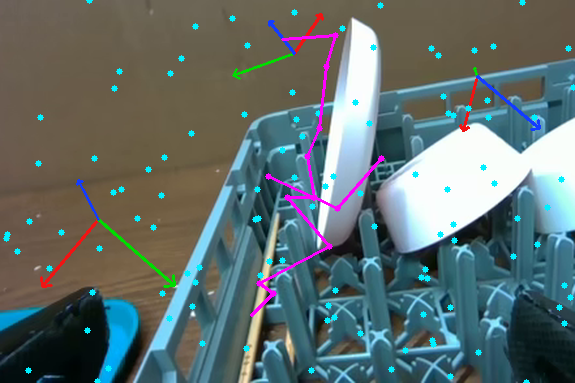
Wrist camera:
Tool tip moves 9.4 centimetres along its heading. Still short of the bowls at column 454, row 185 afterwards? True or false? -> true
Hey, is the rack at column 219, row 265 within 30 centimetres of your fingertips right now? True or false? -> true
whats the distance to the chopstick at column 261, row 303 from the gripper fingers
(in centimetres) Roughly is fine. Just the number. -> 25
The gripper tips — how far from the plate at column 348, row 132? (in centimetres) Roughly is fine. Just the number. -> 17
